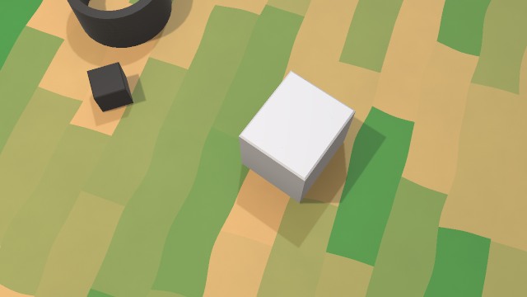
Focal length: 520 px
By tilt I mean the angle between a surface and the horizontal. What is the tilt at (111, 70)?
approximately 0°

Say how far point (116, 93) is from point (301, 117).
approximately 17.0 cm

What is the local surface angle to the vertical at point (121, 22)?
approximately 0°

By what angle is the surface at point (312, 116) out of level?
approximately 0°

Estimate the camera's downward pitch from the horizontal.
approximately 69°

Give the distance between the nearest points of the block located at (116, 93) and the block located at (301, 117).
approximately 11.8 cm

